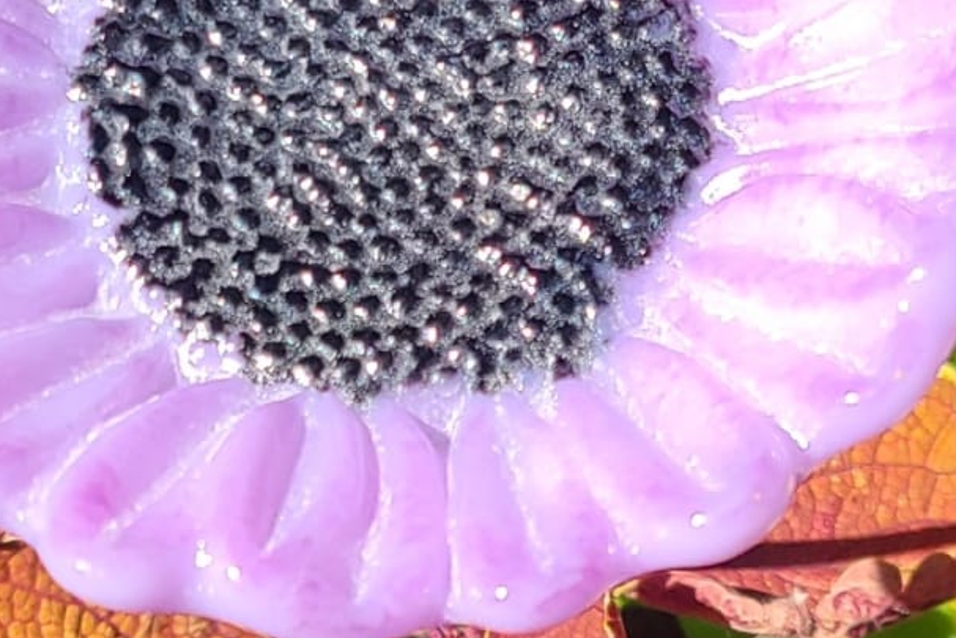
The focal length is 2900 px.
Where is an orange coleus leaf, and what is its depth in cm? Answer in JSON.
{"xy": [912, 525], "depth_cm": 34.7}
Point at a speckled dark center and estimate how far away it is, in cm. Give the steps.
Location: (392, 114)
Opposite edges: (74, 92), (704, 136)
Apparent size = √((704 - 74)² + (136 - 92)²) = 632 px
Real size ≈ 6.8 cm
Distance = focal length × real size / apparent size = 2900 × 6.8 / 632 = 31.2 cm
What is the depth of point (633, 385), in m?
0.297
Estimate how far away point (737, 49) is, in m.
0.318
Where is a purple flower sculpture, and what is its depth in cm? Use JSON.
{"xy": [378, 66], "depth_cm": 31.1}
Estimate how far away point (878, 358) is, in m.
0.281
